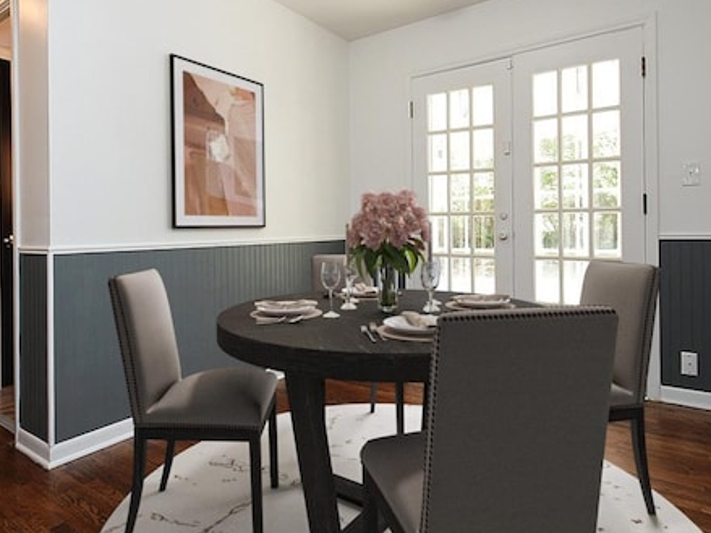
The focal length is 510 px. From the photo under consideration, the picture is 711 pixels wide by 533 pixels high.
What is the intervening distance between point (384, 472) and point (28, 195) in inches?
83.5

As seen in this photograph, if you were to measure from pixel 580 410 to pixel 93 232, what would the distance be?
2.24m

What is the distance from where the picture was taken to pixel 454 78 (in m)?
3.71

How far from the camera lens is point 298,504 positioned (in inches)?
77.3

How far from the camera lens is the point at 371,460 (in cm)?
134

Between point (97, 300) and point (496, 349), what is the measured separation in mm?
2148

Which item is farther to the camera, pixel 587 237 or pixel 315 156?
pixel 315 156

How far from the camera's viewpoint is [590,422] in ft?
3.32

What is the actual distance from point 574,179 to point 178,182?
2.44 metres

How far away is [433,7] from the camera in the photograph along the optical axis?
3597 mm

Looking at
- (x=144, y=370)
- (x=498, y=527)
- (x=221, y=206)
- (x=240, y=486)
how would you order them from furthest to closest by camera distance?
(x=221, y=206), (x=240, y=486), (x=144, y=370), (x=498, y=527)

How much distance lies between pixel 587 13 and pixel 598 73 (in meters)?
0.39

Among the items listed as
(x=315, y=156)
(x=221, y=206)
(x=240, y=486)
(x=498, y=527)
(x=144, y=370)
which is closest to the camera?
(x=498, y=527)

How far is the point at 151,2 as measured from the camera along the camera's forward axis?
8.53 feet

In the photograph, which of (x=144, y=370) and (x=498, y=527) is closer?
(x=498, y=527)

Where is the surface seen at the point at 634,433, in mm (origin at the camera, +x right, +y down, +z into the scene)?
(956, 569, 1842)

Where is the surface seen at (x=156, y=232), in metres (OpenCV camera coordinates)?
(-1.09, -0.19, 2.71)

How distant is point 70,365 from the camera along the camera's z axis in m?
2.35

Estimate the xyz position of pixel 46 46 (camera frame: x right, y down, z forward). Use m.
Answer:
(-1.40, -1.00, 2.17)

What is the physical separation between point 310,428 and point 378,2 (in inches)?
121

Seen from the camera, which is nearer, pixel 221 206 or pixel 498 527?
pixel 498 527

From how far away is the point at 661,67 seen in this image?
2.97 meters

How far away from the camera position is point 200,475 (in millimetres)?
2171
